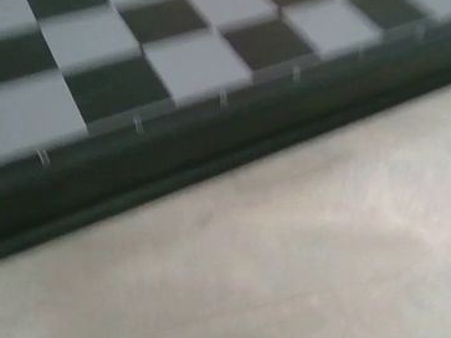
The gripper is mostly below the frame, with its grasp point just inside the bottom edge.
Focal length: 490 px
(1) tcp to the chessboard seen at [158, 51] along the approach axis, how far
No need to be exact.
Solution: The remaining forward travel before the fingers are even with the chessboard seen at [158, 51] is 17 centimeters.
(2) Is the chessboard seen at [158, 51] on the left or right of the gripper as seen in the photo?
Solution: To line up with the chessboard seen at [158, 51], the gripper must shift left.
